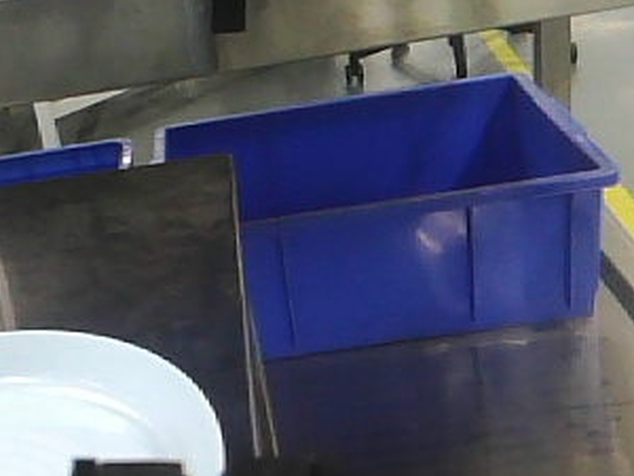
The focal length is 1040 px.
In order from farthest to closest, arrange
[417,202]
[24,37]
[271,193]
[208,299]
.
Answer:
[271,193] → [417,202] → [24,37] → [208,299]

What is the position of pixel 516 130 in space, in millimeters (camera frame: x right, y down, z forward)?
(236, -129, 1300)

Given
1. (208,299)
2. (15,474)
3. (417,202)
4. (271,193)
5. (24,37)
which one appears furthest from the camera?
(271,193)

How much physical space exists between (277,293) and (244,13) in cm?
60.4

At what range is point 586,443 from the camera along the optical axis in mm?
984

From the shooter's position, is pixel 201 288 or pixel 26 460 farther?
pixel 201 288

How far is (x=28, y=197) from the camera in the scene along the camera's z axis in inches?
21.92

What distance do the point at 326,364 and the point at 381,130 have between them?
0.317 metres

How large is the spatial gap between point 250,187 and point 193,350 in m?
0.918

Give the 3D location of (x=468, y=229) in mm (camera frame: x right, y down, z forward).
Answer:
(153, -9, 1105)

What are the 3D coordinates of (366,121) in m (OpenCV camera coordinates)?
(0.060, -0.142, 1.302)

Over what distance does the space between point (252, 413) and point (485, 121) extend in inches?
40.04

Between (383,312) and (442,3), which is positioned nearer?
(442,3)

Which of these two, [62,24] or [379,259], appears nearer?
[62,24]

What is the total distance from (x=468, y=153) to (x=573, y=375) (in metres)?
0.359

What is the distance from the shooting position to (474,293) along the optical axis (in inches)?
45.32

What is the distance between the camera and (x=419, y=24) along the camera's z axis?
55.9 cm

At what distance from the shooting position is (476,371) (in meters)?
1.112

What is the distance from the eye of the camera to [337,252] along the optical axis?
1107 millimetres

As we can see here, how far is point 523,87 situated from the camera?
1276mm

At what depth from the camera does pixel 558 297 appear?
3.815ft

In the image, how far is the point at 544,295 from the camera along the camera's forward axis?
3.811 ft

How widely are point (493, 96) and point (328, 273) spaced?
13.78 inches
